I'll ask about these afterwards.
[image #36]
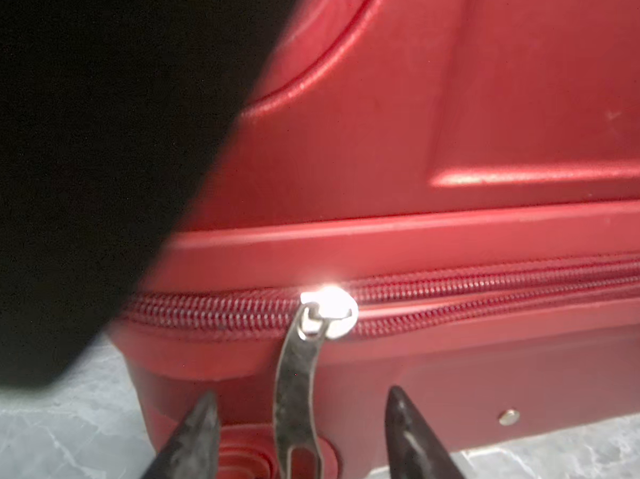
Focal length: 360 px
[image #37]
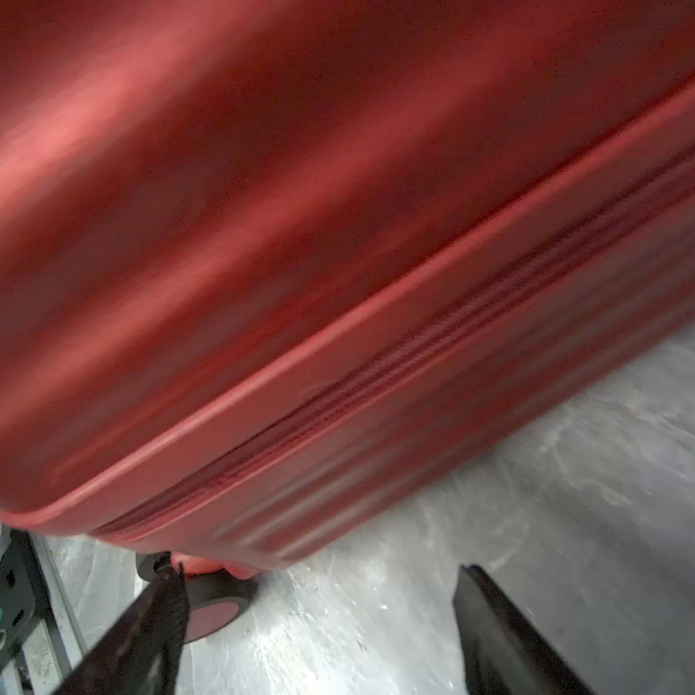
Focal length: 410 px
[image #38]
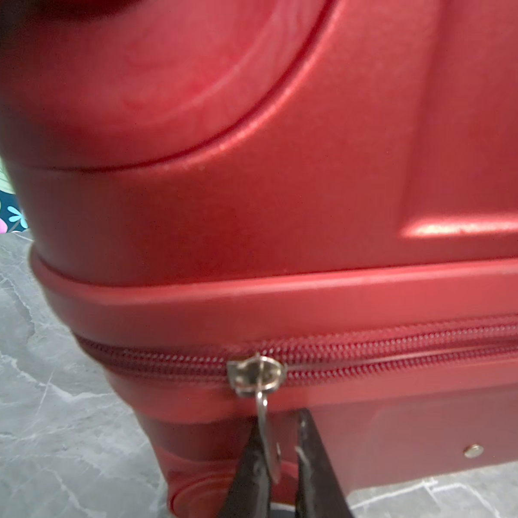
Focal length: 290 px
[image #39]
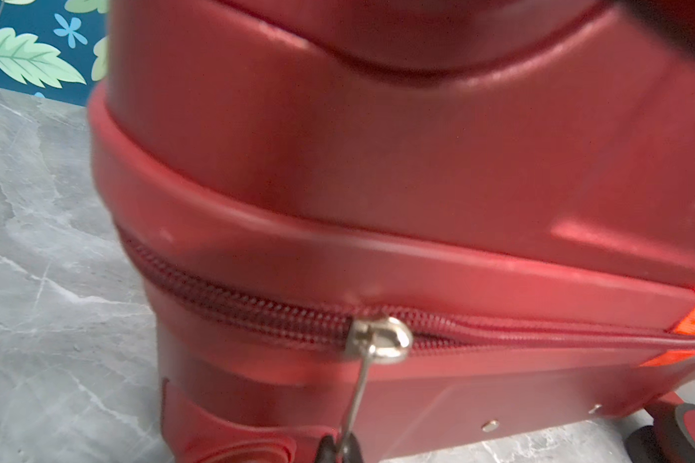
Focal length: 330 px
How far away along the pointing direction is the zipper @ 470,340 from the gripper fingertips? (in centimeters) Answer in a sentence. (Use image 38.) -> Along the tool axis, the zipper @ 470,340 sits beyond the tool tip by 0.7 cm.
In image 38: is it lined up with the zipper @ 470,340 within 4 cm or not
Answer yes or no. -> No
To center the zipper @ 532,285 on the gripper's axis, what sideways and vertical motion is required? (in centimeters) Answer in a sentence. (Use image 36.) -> The horizontal and vertical correction to target the zipper @ 532,285 is 6.6 cm right and 2.1 cm up.
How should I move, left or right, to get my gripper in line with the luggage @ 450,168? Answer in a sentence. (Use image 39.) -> To bring the tool in line with the luggage @ 450,168, nudge it right.
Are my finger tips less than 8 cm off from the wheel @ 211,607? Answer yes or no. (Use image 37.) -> No
